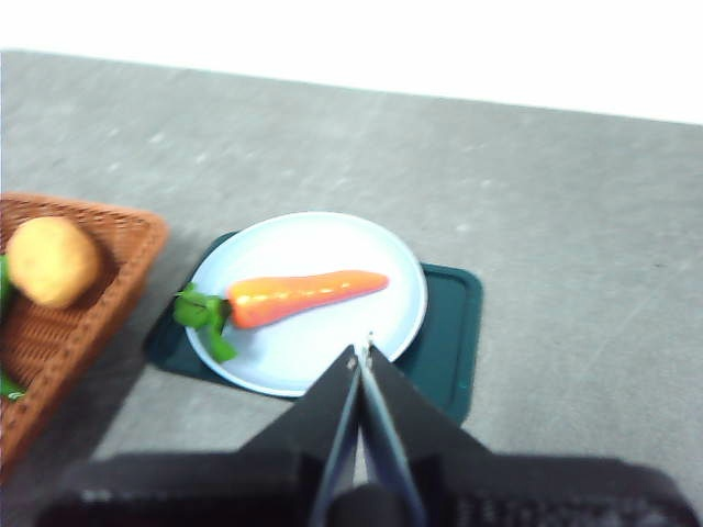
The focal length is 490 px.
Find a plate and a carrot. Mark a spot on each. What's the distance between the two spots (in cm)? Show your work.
Plate: at (283, 356), depth ~ 40.1 cm
Carrot: at (261, 301), depth ~ 39.9 cm
Gap in the image plane ~ 4.8 cm
Depth gap = 40.1 - 39.9 = 0.2 cm
Total distance = sqrt(gap in the image plane**2 + depth gap**2) = sqrt(4.8**2 + 0.2**2) = 4.8 cm
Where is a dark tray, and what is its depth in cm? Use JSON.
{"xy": [437, 361], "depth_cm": 39.7}
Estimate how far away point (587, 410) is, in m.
0.37
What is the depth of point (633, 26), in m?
0.59
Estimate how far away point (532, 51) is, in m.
0.64
